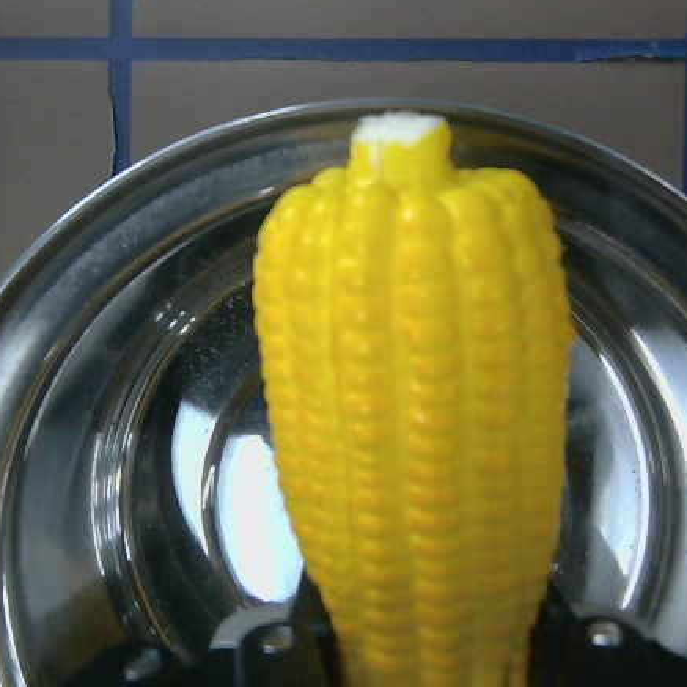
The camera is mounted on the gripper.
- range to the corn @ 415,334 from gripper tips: 0.07m
